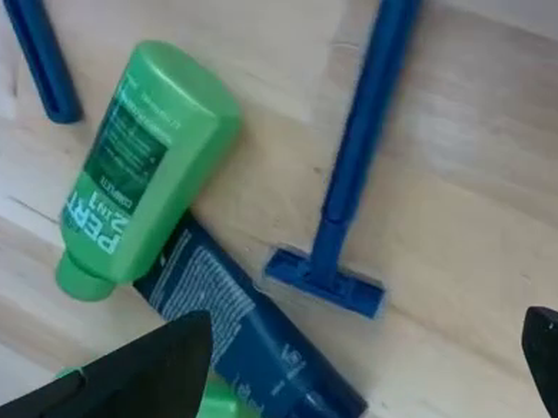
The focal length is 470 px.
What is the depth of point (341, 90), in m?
0.140
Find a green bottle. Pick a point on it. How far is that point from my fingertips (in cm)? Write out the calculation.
Where the fingertips would meet: pixel (378, 335), depth ≈ 10.9 cm
Green bottle: pixel (172, 119), depth ≈ 13.3 cm
Forward = object depth - fingertip depth = 13.3 - 10.9 = 2.4 cm
Right of the fingertips ≈ -5.7 cm
Down from the fingertips ≈ -5.8 cm
Straight-line distance = sqrt(forward^2 + right^2 + down^2) = sqrt(2.4^2 + (-5.7)^2 + (-5.8)^2) = 8.5 cm
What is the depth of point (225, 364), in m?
0.163
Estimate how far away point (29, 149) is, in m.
0.191
